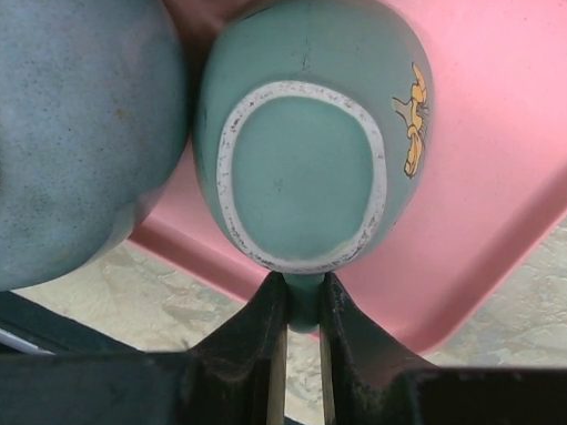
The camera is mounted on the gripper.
Prompt: Say the depth of the pink tray at (x=522, y=122).
Response: 15.2 centimetres

Prompt: How far from the camera would you say the surface at (x=188, y=344) is?
Response: 20.8 centimetres

Prompt: What's the distance to the small green mug at (x=300, y=167) from the camera position?
Response: 10.5 centimetres

Prompt: Which one's nearer, the surface at (x=95, y=182) or the surface at (x=303, y=346)?
Response: the surface at (x=95, y=182)

